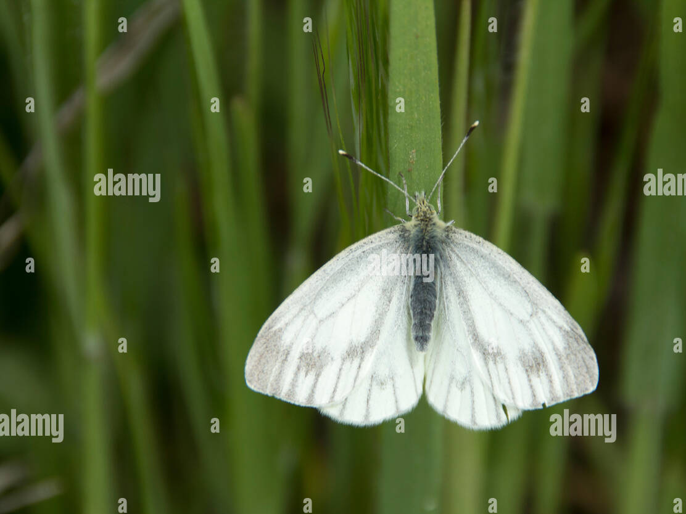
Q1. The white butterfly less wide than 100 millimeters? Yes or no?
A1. yes

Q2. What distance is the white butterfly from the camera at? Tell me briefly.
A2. Depth: 98 millimeters.

